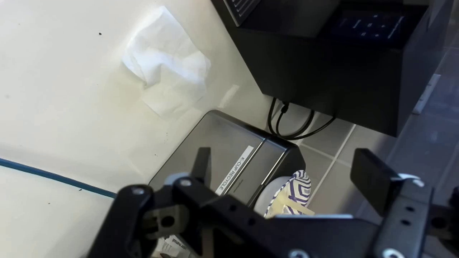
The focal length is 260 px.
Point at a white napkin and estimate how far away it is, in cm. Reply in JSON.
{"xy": [163, 57], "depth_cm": 44.2}
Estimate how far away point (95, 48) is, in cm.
37.6
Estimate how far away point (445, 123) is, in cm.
58.5
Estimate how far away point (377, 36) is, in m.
0.346
